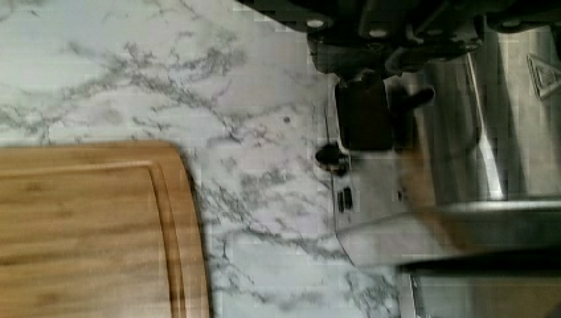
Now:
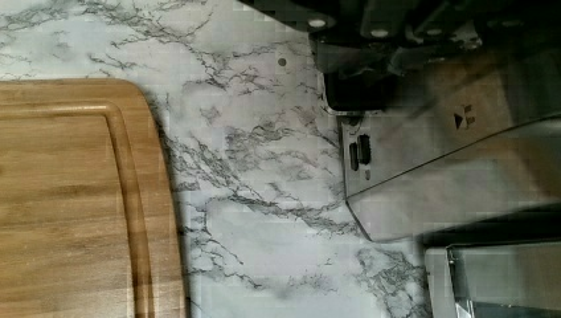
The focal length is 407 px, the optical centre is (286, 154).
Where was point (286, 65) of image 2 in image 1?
[290, 123]
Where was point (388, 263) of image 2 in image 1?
[371, 282]
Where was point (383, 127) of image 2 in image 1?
[358, 185]
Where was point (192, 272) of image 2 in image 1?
[214, 289]
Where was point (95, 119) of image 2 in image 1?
[141, 172]
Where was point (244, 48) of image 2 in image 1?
[256, 110]
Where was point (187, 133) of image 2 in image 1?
[210, 179]
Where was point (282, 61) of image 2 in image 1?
[287, 120]
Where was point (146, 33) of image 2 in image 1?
[178, 100]
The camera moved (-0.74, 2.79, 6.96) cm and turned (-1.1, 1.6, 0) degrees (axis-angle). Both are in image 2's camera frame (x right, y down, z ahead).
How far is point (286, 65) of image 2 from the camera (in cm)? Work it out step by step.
In image 1: (290, 123)
Lens distortion: small
Without the rotation = (290, 123) rotated by (1.1, -1.6, 0) degrees = (279, 115)
Disparity in y = 115 - 65 = 50 px
Pixels from centre = 115 - 154 = -39 px
Depth = (focal length * move down - pixels from centre * move ahead) / disparity = (407 * 2.79 - (-39) * 6.96) / 50 = (1135.53 - (-271.44)) / 50 = 1406.97 / 50 = 28.1 cm
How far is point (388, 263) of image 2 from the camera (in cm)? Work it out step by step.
In image 1: (371, 282)
Lens distortion: small
Without the rotation = (371, 282) rotated by (1.1, -1.6, 0) degrees = (359, 273)
Disparity in x = 359 - 388 = -29 px
Pixels from centre = 359 - 286 = 73 px
Depth = (focal length * move right - pixels from centre * move ahead) / disparity = (407 * (-0.74) - 73 * 6.96) / (-29) = (-301.18 - 508.08) / (-29) = -809.26 / (-29) = 27.9 cm
